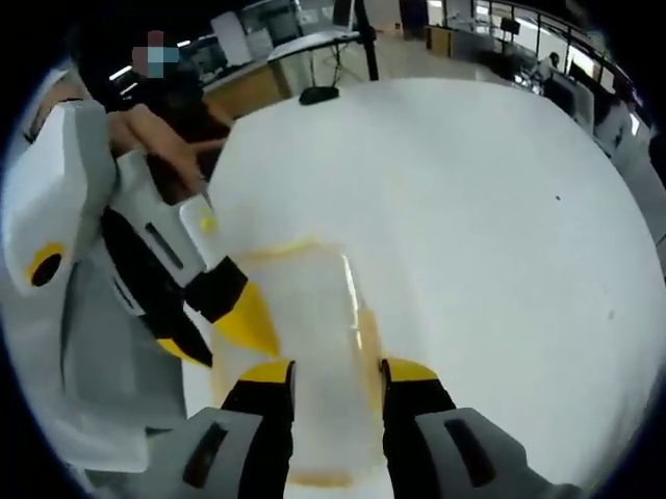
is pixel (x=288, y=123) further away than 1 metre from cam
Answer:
no
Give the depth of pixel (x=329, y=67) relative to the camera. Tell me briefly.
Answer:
Pixel (x=329, y=67) has a depth from the camera of 0.754 metres.
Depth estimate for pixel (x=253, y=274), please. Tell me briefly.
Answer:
In camera coordinates, pixel (x=253, y=274) has a depth of 0.246 metres.
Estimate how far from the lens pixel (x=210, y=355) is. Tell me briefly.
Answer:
The depth of pixel (x=210, y=355) is 0.132 metres.
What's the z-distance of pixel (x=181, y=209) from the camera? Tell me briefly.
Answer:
Pixel (x=181, y=209) appears at a camera distance of 0.071 metres.
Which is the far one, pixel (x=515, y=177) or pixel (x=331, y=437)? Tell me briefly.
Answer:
Between pixel (x=331, y=437) and pixel (x=515, y=177), the one that lies farther from the camera is pixel (x=515, y=177).
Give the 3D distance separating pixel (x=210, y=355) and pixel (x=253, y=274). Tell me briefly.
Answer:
The 3D distance between pixel (x=210, y=355) and pixel (x=253, y=274) comes to 0.124 metres.
